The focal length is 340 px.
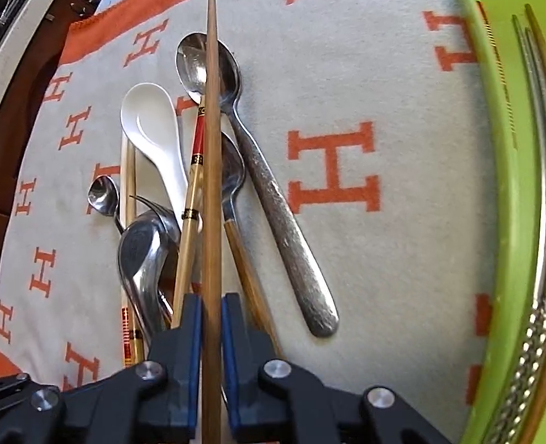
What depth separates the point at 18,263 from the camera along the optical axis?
0.277 m

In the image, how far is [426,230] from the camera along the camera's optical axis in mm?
129

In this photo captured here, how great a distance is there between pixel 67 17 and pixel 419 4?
540mm

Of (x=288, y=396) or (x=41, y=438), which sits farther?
(x=288, y=396)

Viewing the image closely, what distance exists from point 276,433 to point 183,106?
0.203 meters

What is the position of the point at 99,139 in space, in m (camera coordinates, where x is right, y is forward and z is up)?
(-0.146, 0.255, 0.072)

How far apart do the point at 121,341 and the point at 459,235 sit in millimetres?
192

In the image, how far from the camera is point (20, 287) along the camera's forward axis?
26.4 cm

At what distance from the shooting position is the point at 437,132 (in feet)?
0.444

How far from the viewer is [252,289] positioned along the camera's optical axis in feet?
0.482

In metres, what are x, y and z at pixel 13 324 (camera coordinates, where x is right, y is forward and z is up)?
(-0.257, 0.256, -0.109)

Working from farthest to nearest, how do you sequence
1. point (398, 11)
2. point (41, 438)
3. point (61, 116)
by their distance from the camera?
point (61, 116) → point (398, 11) → point (41, 438)

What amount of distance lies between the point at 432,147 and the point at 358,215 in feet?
0.149

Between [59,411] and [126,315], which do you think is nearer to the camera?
[59,411]

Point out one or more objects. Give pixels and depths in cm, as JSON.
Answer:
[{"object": "cream-and-orange patterned cloth", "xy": [369, 67], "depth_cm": 15.8}, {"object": "plain brown wooden chopstick", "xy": [211, 188], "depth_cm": 12.8}]

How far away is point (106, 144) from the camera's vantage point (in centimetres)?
24.7

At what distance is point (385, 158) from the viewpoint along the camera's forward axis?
0.144 meters

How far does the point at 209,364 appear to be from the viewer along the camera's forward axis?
108 mm
